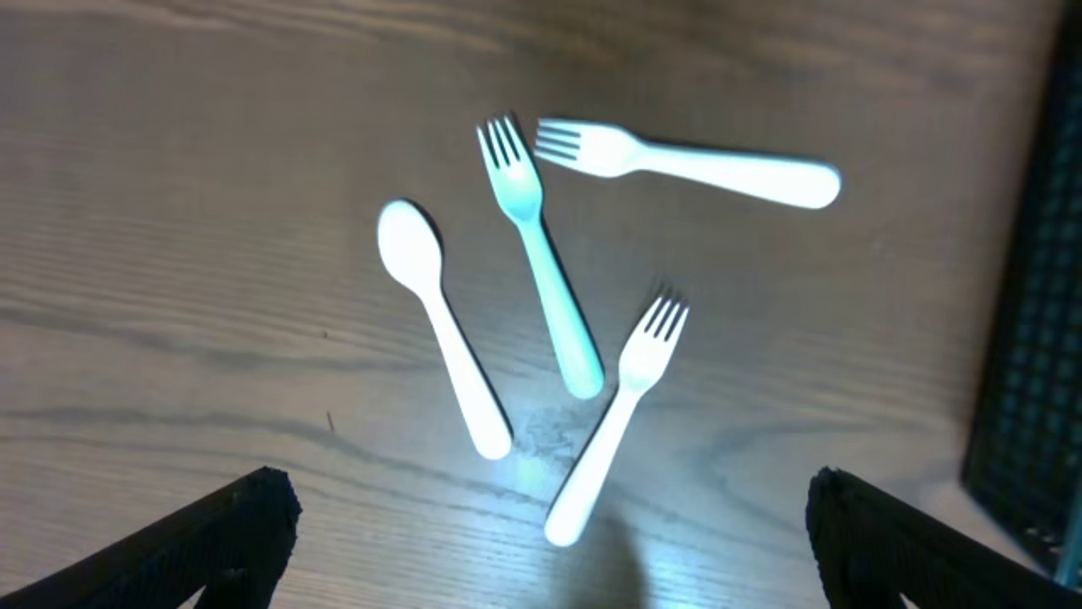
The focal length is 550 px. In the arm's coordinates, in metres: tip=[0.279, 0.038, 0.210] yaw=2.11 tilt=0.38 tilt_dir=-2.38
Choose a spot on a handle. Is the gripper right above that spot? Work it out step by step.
Handle: at (577, 354)
Spot straight below the gripper: (577, 330)
Error right in the picture ≈ 0.000 m
Error up in the picture ≈ -0.014 m
Picture right, in the arm's axes = (cos(yaw), sin(yaw)) = (cos(2.11), sin(2.11)) = (-0.513, 0.858)
Picture up, in the arm's axes = (-sin(yaw), cos(yaw)) = (-0.858, -0.513)
Move = error right · picture right + error up · picture up = 0.000 · (-0.513, 0.858) + (-0.014) · (-0.858, -0.513) = (0.012, 0.007) m
Goal = tip + move = (0.279, 0.038) + (0.012, 0.007) = (0.291, 0.045) m
Distance to move = √(0.012² + 0.007²) = 0.014 m
Lined up (within 0.02 m)? 0.014 < 0.02, so yes
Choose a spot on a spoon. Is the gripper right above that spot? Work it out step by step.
Spoon: at (411, 252)
Spot straight below the gripper: (577, 330)
Error right in the picture ≈ -0.095 m
Error up in the picture ≈ 0.043 m
Picture right, in the arm's axes = (cos(yaw), sin(yaw)) = (cos(2.11), sin(2.11)) = (-0.513, 0.858)
Picture up, in the arm's axes = (-sin(yaw), cos(yaw)) = (-0.858, -0.513)
Move = error right · picture right + error up · picture up = -0.095 · (-0.513, 0.858) + 0.043 · (-0.858, -0.513) = (0.012, -0.104) m
Goal = tip + move = (0.279, 0.038) + (0.012, -0.104) = (0.291, -0.066) m
Distance to move = √(0.012² + (-0.104)²) = 0.105 m
Lined up (within 0.02 m)? 0.105 ≥ 0.02, so no
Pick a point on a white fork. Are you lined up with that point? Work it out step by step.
White fork: at (595, 149)
Spot straight below the gripper: (577, 330)
Error right in the picture ≈ 0.008 m
Error up in the picture ≈ 0.100 m
Picture right, in the arm's axes = (cos(yaw), sin(yaw)) = (cos(2.11), sin(2.11)) = (-0.513, 0.858)
Picture up, in the arm's axes = (-sin(yaw), cos(yaw)) = (-0.858, -0.513)
Move = error right · picture right + error up · picture up = 0.008 · (-0.513, 0.858) + 0.100 · (-0.858, -0.513) = (-0.090, -0.044) m
Goal = tip + move = (0.279, 0.038) + (-0.090, -0.044) = (0.189, -0.006) m
Distance to move = √((-0.090)² + (-0.044)²) = 0.100 m
Lined up (within 0.02 m)? 0.100 ≥ 0.02, so no
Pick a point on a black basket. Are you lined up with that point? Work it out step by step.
Black basket: at (1023, 471)
Spot straight below the gripper: (577, 330)
Error right in the picture ≈ 0.215 m
Error up in the picture ≈ -0.059 m
Picture right, in the arm's axes = (cos(yaw), sin(yaw)) = (cos(2.11), sin(2.11)) = (-0.513, 0.858)
Picture up, in the arm's axes = (-sin(yaw), cos(yaw)) = (-0.858, -0.513)
Move = error right · picture right + error up · picture up = 0.215 · (-0.513, 0.858) + (-0.059) · (-0.858, -0.513) = (-0.060, 0.215) m
Goal = tip + move = (0.279, 0.038) + (-0.060, 0.215) = (0.219, 0.253) m
Distance to move = √((-0.060)² + 0.215²) = 0.223 m
Lined up (within 0.02 m)? 0.223 ≥ 0.02, so no
